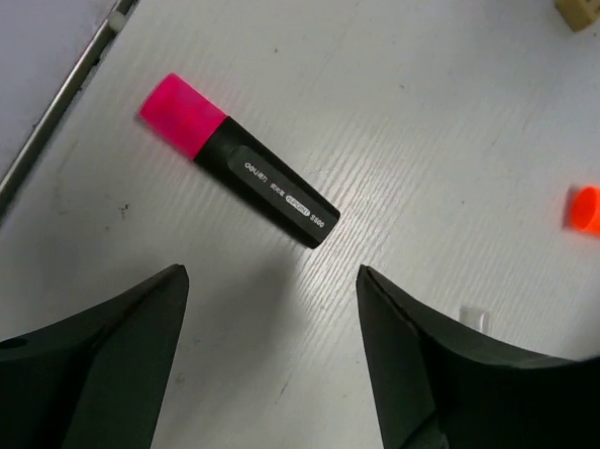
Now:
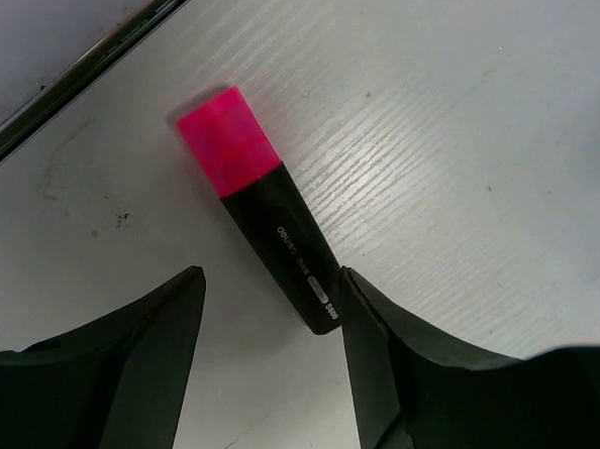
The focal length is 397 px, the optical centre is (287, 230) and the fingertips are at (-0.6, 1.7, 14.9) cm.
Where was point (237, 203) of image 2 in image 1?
[205, 157]
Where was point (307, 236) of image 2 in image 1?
[271, 166]
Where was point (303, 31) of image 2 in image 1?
[210, 24]
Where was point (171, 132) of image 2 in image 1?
[141, 129]
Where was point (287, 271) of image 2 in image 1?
[268, 203]
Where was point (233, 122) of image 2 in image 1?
[179, 98]
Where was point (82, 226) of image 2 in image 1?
[95, 226]
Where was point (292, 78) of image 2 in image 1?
[214, 57]
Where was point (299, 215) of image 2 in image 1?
[258, 151]
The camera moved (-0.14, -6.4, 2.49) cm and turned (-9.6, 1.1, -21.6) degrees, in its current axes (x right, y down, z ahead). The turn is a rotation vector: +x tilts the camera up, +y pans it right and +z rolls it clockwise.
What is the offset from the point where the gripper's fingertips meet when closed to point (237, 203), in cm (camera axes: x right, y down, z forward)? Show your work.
Same point in image 1: (205, 157)
Lens distortion: small
Corrected for the turn = (205, 157) rotated by (9.6, -1.1, 21.6) degrees = (240, 58)
Parallax in y = 58 - 203 = -145 px
Pixels from centre = 58 - 230 = -172 px
Depth = (focal length × move down - pixels from centre × move ahead) / parallax = (397 × (-6.4) - (-172) × 2.49) / (-145) = (-2540.8 - (-428.28)) / (-145) = -2112.52 / (-145) = 14.6 cm
Right of the camera = (x - centre x) × depth / focal length = (237 - 287) × 14.6 / 397 = -1.8 cm
Down from the camera = (y - centre y) × depth / focal length = (203 - 230) × 14.6 / 397 = -1.0 cm
Offset = (right, down, depth) - fingertips = (-1.8, -1.0, 14.6) - (-0.6, 1.7, 14.9) = (-1.2, -2.7, -0.3) cm
Between the fingers? no
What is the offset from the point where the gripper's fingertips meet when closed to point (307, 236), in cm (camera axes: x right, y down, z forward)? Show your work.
Same point in image 1: (271, 166)
Lens distortion: small
Corrected for the turn = (271, 166) rotated by (9.6, -1.1, 21.6) degrees = (301, 94)
Parallax in y = 94 - 236 = -142 px
Pixels from centre = 94 - 230 = -136 px
Depth = (focal length × move down - pixels from centre × move ahead) / parallax = (397 × (-6.4) - (-136) × 2.49) / (-142) = (-2540.8 - (-338.64)) / (-142) = -2202.16 / (-142) = 15.5 cm
Right of the camera = (x - centre x) × depth / focal length = (307 - 287) × 15.5 / 397 = 0.8 cm
Down from the camera = (y - centre y) × depth / focal length = (236 - 230) × 15.5 / 397 = 0.2 cm
Offset = (right, down, depth) - fingertips = (0.8, 0.2, 15.5) - (-0.6, 1.7, 14.9) = (1.4, -1.5, 0.6) cm
Between the fingers? maybe
